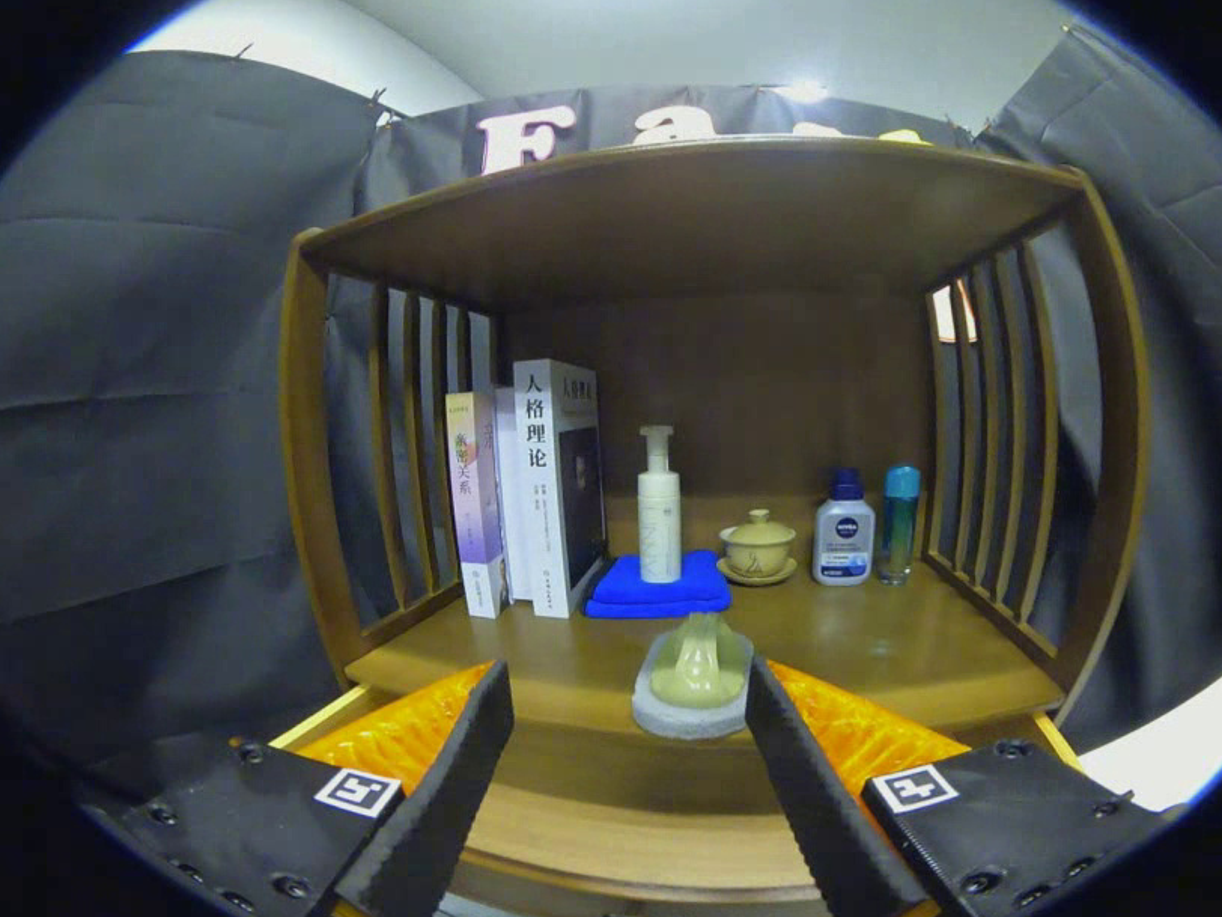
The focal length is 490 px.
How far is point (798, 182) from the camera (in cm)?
26.1
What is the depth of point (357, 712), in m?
0.291
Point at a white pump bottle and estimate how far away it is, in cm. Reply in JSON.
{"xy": [658, 508], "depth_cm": 49.5}
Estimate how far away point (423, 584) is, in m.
0.449
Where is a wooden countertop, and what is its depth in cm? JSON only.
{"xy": [911, 651], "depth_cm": 32.0}
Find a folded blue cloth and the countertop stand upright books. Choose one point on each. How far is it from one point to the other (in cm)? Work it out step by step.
Folded blue cloth: at (655, 591), depth ≈ 44.7 cm
Countertop stand upright books: at (535, 493), depth ≈ 43.4 cm
Offset in the image plane ≈ 15.1 cm
Depth offset = 44.7 − 43.4 = 1.3 cm
Distance = √(offset in the image plane² + depth offset²) = √(15.1² + 1.3²) = 15.2 cm
